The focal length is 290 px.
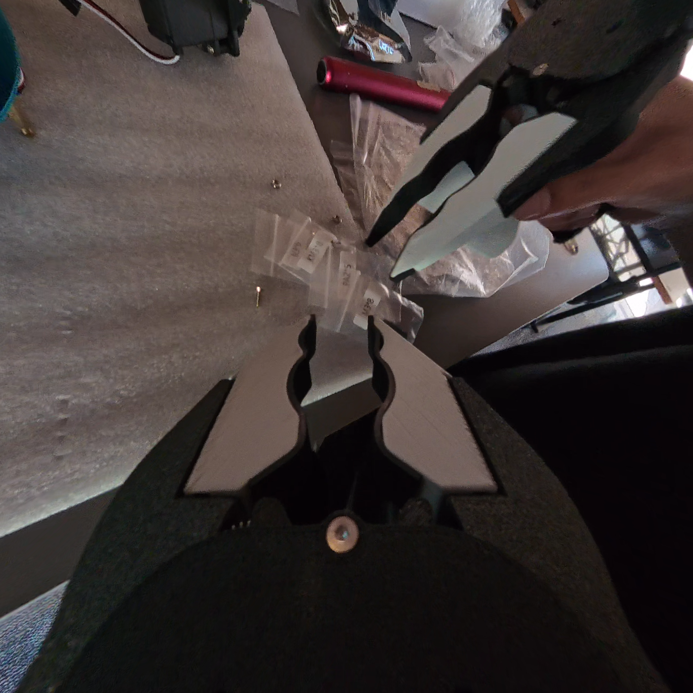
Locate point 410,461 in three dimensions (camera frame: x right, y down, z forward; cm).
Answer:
(1.5, 2.7, 6.9)

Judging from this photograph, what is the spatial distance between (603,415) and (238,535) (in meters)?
0.19

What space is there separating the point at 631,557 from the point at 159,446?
174 millimetres

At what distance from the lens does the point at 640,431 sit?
5.49 inches

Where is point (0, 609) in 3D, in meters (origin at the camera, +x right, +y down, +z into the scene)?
(-0.109, 0.083, 0.091)

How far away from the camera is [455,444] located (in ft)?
0.24

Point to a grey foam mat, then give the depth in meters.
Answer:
(112, 225), 0.131 meters

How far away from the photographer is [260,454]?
0.07 meters

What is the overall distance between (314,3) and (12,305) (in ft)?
1.08

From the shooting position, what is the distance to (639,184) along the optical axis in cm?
14.9

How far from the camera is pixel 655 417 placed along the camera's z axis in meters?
0.14

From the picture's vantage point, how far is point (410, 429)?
0.08 m

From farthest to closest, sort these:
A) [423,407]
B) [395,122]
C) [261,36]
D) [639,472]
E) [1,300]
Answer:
[395,122], [261,36], [639,472], [1,300], [423,407]

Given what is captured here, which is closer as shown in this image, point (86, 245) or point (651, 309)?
point (86, 245)

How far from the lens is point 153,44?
6.57 inches

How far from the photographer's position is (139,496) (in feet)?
0.20

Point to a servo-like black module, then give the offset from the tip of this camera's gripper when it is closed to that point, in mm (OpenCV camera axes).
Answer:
[195, 26], offset (-82, -159, 5)

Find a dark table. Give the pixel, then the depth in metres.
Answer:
[468, 338], 0.228 metres

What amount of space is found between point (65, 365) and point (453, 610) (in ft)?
0.47

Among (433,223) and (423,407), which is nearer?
(423,407)
